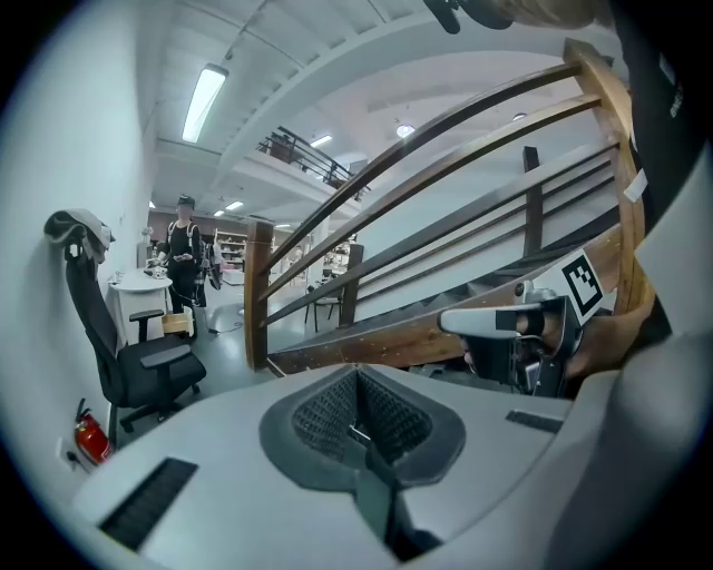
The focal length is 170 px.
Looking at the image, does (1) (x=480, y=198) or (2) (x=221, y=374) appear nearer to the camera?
(1) (x=480, y=198)

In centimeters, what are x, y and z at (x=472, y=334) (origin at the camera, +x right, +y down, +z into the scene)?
(12.0, 5.3, 14.8)

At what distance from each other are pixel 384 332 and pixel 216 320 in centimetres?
264.6

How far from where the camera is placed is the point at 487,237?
4.992 ft

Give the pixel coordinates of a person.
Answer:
(182, 262)

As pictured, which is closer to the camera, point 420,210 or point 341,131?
point 420,210

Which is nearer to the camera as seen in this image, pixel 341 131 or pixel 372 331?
pixel 372 331

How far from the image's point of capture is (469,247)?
1.63 meters

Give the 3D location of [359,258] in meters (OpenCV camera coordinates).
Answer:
(0.058, -0.352, 2.422)

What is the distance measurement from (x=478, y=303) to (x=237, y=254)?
21.644 ft

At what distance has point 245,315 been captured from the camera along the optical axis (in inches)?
51.40

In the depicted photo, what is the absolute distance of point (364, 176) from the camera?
67.4cm

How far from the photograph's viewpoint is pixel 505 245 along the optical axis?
4.606 feet

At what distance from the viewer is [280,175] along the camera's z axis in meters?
2.88

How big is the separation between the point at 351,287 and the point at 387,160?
1.93 metres

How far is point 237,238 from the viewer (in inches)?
209.29

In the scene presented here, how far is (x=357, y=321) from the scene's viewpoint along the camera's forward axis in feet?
8.23

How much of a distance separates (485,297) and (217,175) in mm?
4579
